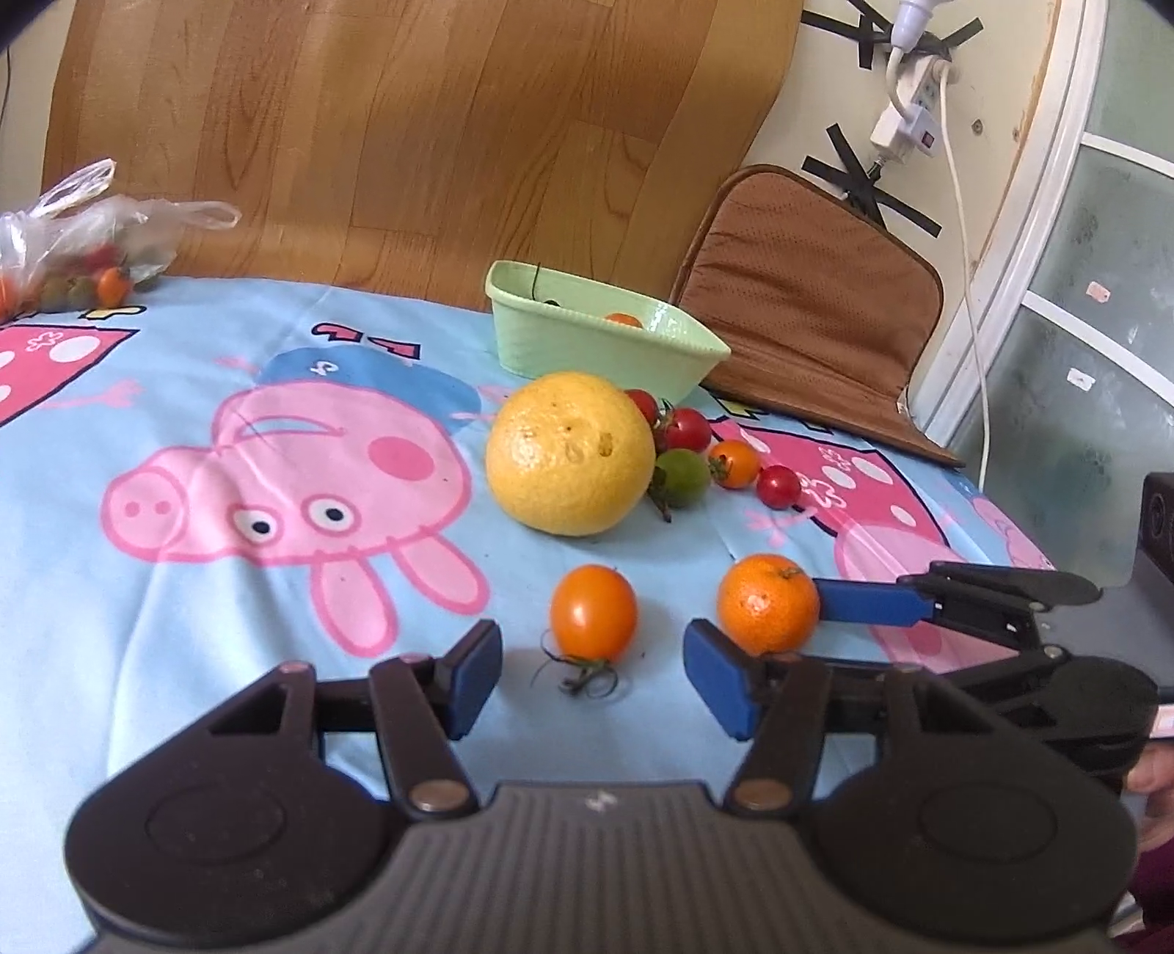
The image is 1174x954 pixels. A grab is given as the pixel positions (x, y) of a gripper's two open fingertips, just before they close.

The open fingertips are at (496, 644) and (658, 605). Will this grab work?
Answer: Yes

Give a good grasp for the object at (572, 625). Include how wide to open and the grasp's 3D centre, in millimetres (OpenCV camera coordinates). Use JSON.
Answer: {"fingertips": [[517, 597], [657, 658]], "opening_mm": 52, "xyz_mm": [-5, 42, 182]}

